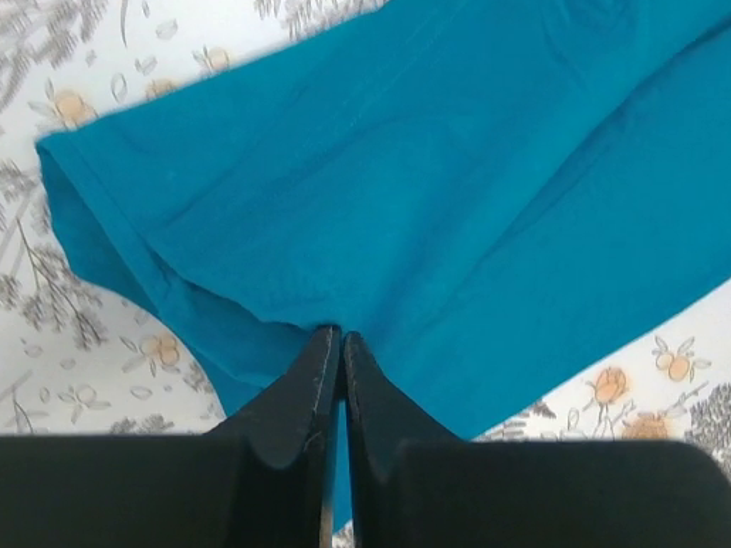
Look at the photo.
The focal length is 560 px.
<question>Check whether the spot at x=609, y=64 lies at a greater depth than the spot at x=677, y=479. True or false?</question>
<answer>true</answer>
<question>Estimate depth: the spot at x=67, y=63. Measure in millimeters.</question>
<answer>219 mm</answer>
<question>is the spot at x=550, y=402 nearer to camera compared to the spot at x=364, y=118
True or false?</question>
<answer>false</answer>
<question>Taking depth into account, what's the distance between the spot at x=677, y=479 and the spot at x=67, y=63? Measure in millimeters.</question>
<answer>252 mm</answer>
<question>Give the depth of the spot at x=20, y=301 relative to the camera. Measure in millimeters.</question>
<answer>233 mm</answer>
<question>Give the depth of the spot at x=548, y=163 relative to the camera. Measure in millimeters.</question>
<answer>237 mm</answer>
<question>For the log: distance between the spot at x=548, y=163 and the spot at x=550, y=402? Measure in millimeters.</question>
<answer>122 mm</answer>
